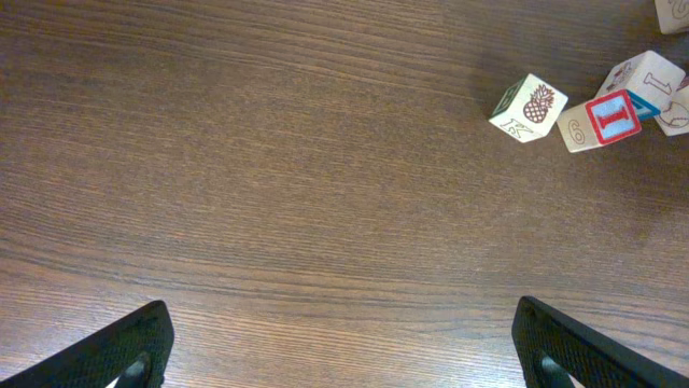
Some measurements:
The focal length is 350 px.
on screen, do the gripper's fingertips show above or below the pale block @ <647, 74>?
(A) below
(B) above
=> A
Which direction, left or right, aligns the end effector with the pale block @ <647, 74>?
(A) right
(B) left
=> A
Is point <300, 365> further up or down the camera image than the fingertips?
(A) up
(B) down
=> B
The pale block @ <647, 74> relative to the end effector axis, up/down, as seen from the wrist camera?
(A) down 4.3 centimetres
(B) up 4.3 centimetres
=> B
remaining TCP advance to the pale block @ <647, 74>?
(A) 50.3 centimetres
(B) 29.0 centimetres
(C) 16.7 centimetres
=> C
